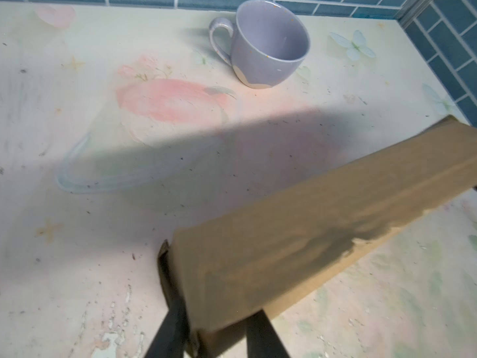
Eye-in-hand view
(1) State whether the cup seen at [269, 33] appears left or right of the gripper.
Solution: right
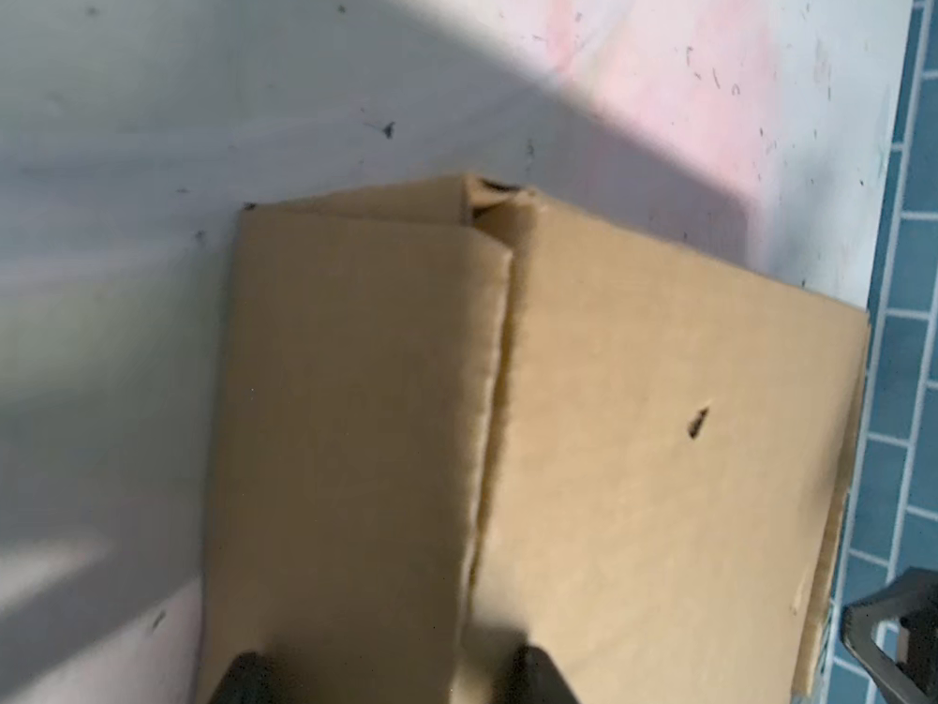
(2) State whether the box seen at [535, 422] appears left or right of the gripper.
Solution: right
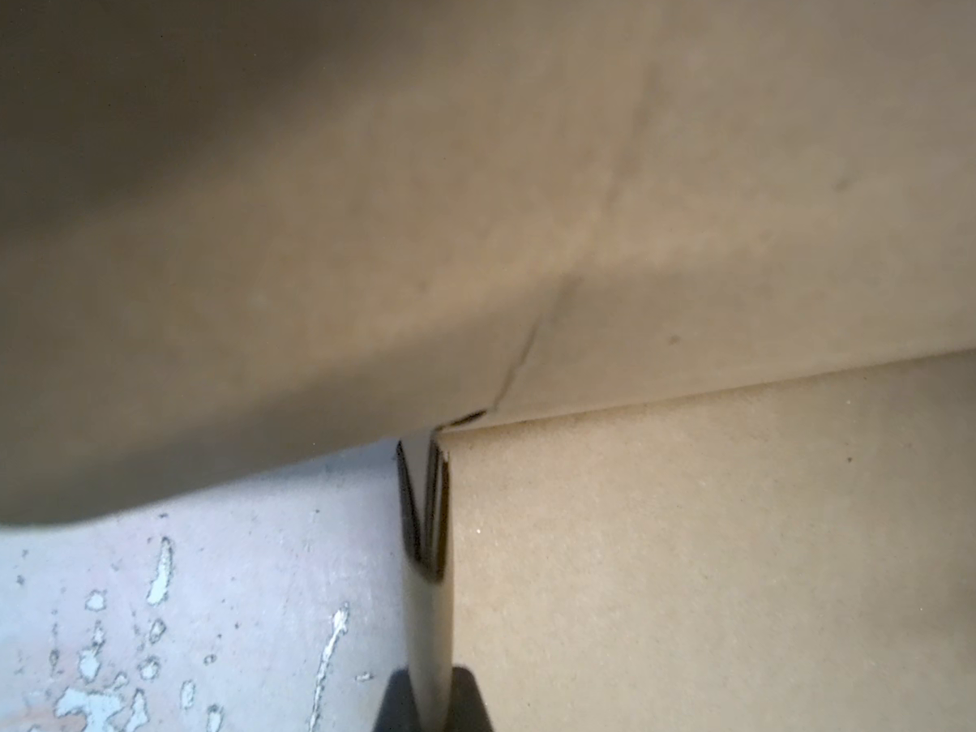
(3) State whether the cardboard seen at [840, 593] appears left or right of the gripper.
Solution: right
